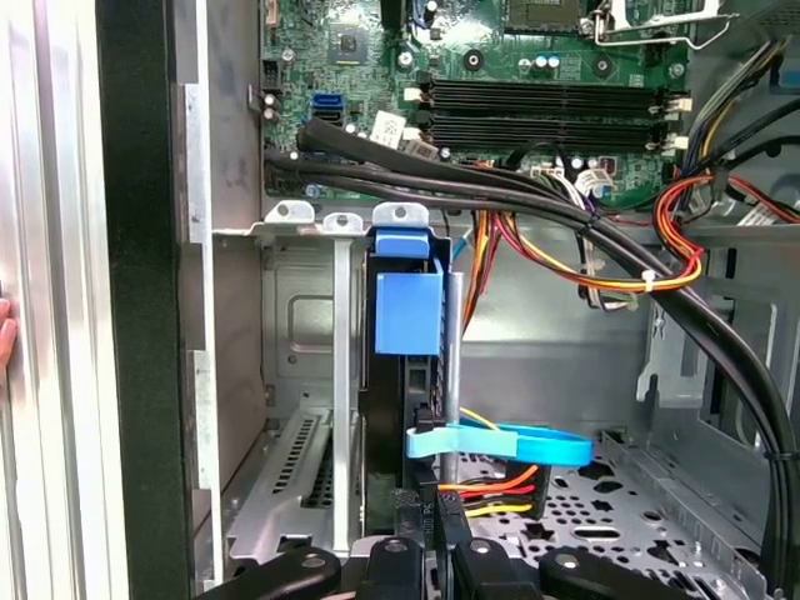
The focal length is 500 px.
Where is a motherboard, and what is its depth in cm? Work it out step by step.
Position in the image: (443, 80)
Endpoints: (261, 46), (679, 116)
Apparent size = √((679 - 261)² + (116 - 46)²) = 424 px
Physical size ≈ 23.9 cm
Distance = focal length · physical size / apparent size = 500 · 23.9 / 424 = 28.2 cm
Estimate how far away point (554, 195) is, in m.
0.235
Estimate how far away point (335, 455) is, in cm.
16.8
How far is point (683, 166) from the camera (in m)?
0.284
